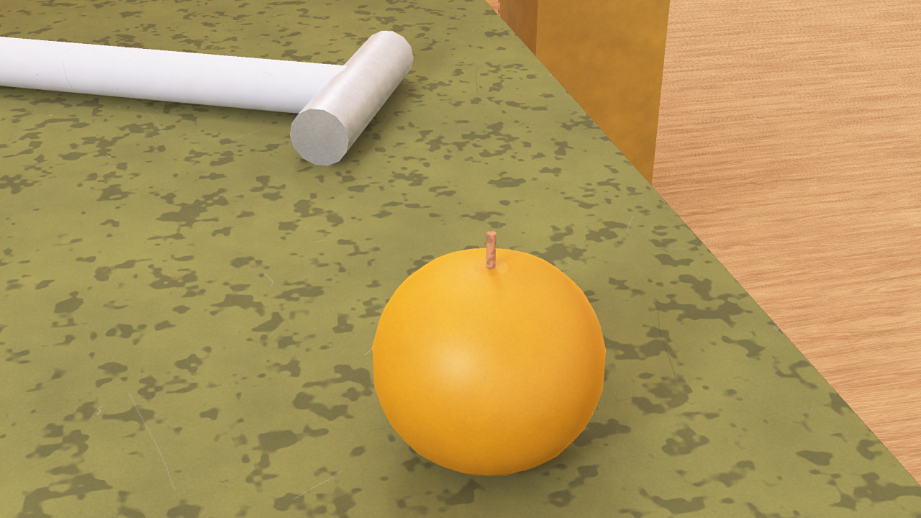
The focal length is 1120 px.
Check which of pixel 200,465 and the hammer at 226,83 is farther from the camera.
That would be the hammer at 226,83.
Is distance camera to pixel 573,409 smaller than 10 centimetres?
No
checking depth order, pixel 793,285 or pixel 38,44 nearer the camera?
Pixel 38,44 is closer.
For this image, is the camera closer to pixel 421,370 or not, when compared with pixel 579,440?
Yes
